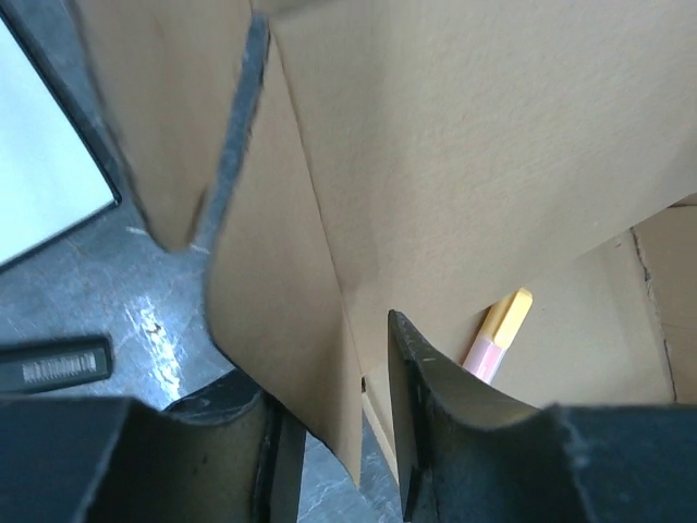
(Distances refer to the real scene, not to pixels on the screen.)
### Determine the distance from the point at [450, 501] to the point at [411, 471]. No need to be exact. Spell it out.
One inch

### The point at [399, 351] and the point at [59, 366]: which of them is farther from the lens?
The point at [59, 366]

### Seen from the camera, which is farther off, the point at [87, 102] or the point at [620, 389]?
The point at [620, 389]

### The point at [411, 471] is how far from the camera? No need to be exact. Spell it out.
Three inches

